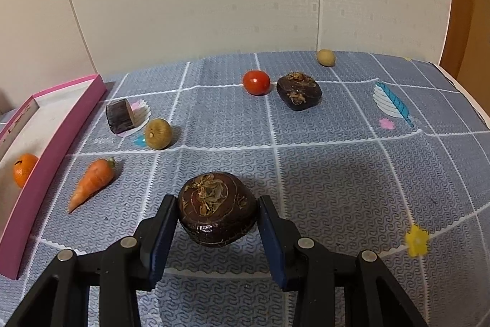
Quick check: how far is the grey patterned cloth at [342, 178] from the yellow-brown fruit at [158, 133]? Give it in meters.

0.156 m.

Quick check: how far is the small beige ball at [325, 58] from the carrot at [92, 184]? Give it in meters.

0.312 m.

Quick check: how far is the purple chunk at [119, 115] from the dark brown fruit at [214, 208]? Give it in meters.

0.155 m.

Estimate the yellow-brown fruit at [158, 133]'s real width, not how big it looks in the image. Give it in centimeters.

2.6 cm.

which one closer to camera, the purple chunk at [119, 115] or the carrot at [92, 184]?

The carrot.

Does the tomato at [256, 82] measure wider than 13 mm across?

Yes.

